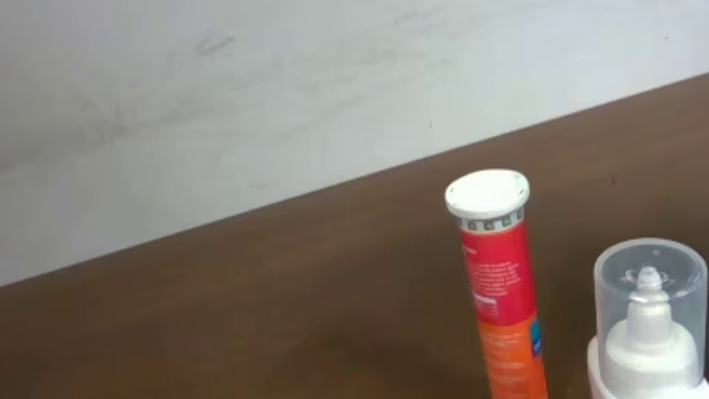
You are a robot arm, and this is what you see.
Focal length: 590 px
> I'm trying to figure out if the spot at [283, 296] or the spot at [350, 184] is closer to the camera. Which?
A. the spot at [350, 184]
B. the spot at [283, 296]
B
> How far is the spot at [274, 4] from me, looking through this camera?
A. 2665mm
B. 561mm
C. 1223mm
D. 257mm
B
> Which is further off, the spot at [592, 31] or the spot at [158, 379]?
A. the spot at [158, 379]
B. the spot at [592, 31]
B
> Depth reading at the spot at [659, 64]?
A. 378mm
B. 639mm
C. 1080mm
B
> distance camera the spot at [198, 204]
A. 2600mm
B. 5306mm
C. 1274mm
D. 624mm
D
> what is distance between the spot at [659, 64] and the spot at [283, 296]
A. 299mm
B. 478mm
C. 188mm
B
